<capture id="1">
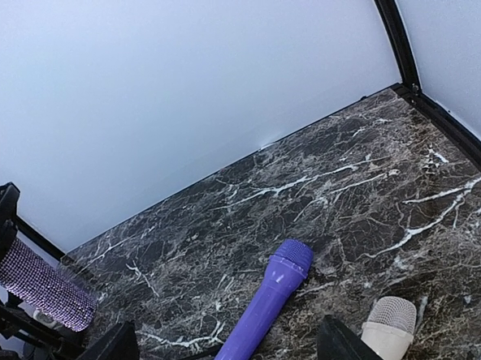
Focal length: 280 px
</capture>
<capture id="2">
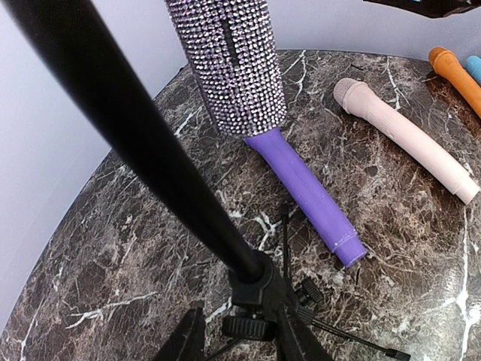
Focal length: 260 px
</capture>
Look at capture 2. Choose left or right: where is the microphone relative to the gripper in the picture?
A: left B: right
B: right
